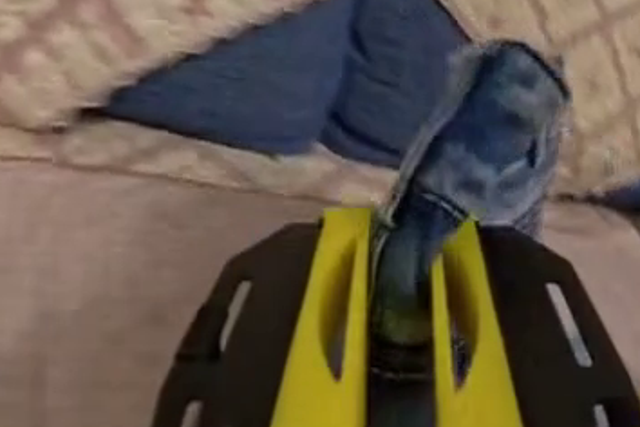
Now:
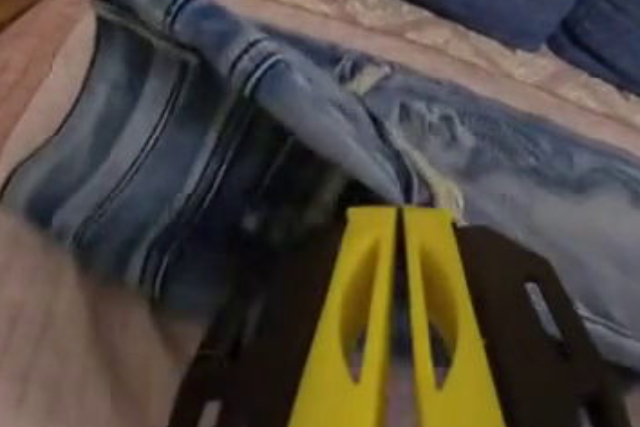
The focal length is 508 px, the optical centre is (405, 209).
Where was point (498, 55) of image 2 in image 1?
[255, 167]
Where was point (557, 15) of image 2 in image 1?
[319, 108]
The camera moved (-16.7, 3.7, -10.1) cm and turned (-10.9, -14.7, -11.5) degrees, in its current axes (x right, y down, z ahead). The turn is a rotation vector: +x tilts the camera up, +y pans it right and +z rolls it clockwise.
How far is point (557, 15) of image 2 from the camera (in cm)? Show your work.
In image 1: (319, 108)
Lens distortion: too large to triangulate
Depth ≈ 85.3 cm
